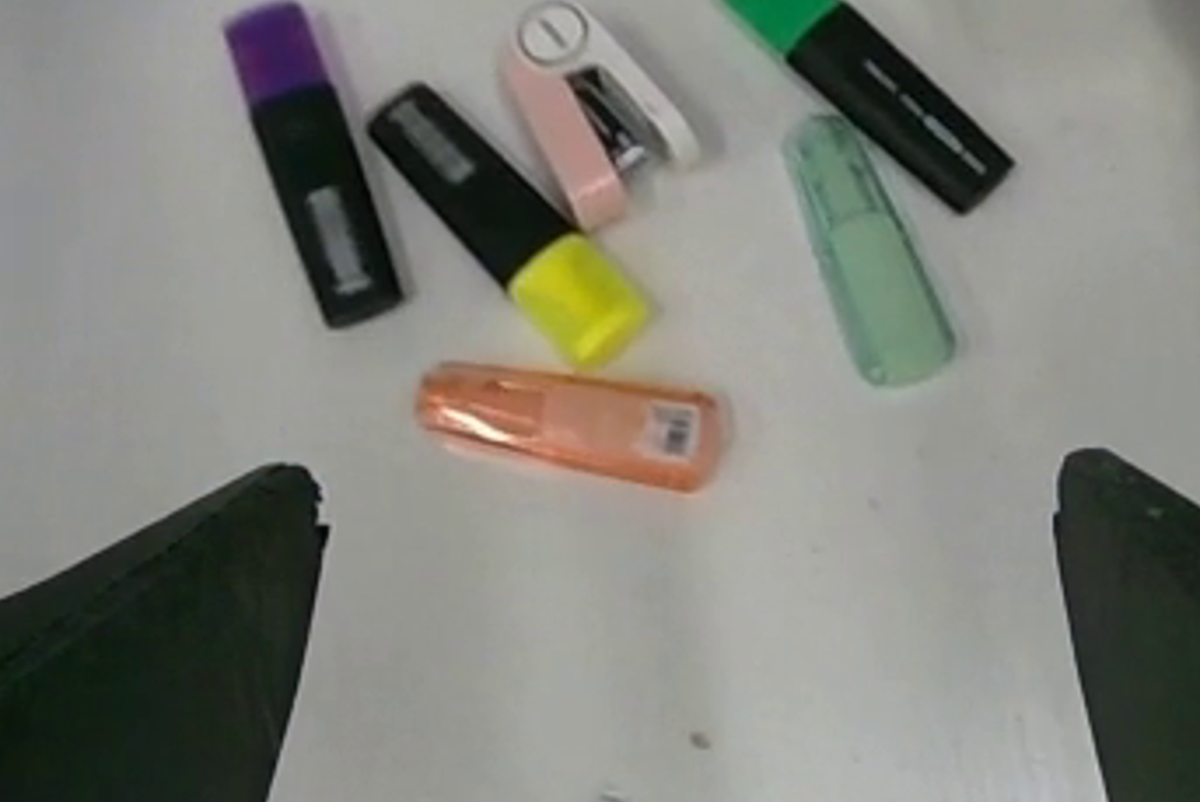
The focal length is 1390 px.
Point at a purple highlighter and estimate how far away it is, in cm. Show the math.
Position in the image: (295, 110)
Edges: (271, 178), (353, 149)
Size in the image = sqrt((353 - 271)**2 + (178 - 149)**2) = 87 px
Physical size ~ 2.5 cm
Distance = focal length * physical size / size in the image = 1390 * 2.5 / 87 = 39.9 cm
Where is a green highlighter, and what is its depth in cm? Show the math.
Position in the image: (886, 302)
Edges: (801, 128), (920, 378)
Size in the image = sqrt((920 - 801)**2 + (378 - 128)**2) = 277 px
Physical size ~ 8.3 cm
Distance = focal length * physical size / size in the image = 1390 * 8.3 / 277 = 41.6 cm
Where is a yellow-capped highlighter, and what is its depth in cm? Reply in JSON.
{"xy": [568, 285], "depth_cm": 38.7}
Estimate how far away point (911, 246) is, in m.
0.40
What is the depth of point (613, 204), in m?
0.40
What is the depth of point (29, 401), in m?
0.39
